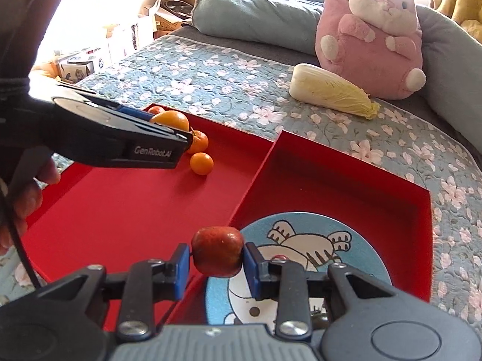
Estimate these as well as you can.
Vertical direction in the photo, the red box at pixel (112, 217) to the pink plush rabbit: up.
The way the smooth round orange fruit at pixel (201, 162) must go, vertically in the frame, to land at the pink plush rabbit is up.
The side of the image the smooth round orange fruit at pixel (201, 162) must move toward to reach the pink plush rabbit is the right.
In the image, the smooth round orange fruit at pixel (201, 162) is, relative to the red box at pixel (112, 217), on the right.
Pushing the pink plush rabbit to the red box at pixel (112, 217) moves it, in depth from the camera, closer
